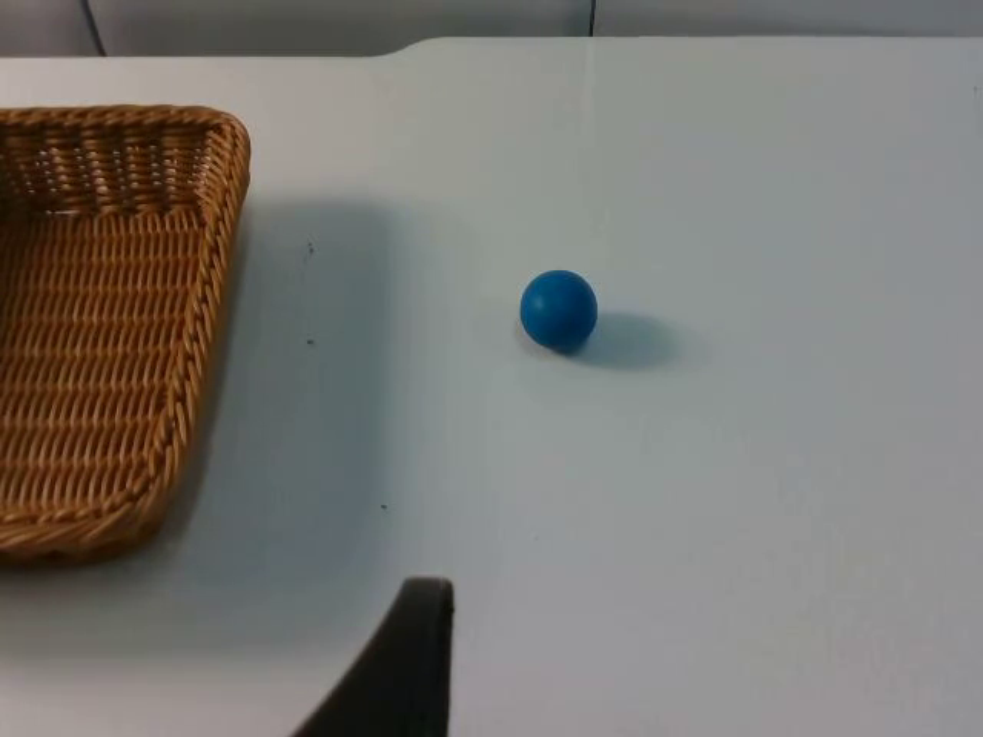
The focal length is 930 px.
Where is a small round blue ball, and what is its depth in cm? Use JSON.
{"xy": [558, 309], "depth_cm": 49.2}
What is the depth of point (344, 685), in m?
0.09
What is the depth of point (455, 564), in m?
0.43
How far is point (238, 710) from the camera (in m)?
0.39
